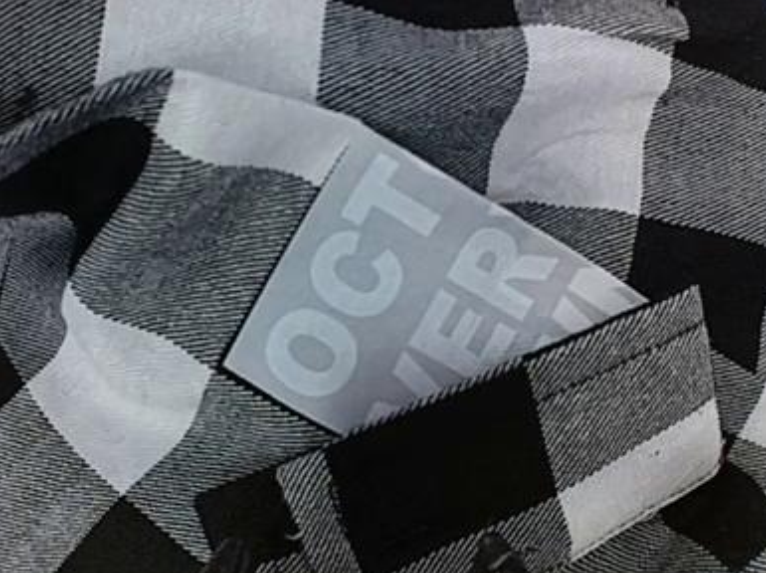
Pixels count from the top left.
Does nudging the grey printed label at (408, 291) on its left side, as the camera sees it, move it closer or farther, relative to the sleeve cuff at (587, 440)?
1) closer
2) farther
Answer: 1
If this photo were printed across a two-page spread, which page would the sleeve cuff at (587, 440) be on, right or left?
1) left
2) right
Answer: 2
